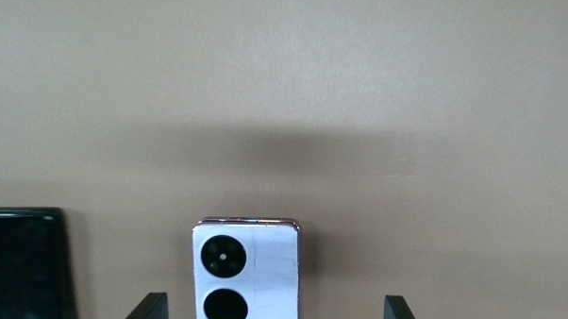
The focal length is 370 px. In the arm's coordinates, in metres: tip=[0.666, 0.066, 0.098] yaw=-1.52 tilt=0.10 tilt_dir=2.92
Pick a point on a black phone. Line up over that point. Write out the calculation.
Black phone: pixel (36, 310)
Going straight down, the gripper lands at: (289, 228)
Gap right in the picture ≈ -0.198 m
Gap up in the picture ≈ -0.066 m
Picture right, in the arm's axes = (cos(yaw), sin(yaw)) = (cos(-1.52), sin(-1.52)) = (0.051, -0.999)
Picture up, in the arm's axes = (-sin(yaw), cos(yaw)) = (0.999, 0.051)
Move = gap right · picture right + gap up · picture up = -0.198 · (0.051, -0.999) + (-0.066) · (0.999, 0.051) = (-0.076, 0.194) m
New position = tip + move = (0.666, 0.066) + (-0.076, 0.194) = (0.590, 0.260) m
Length of the move = √((-0.076)² + 0.194²) = 0.208 m
Already lined up (within 0.02 m)? 0.208 ≥ 0.02, so no
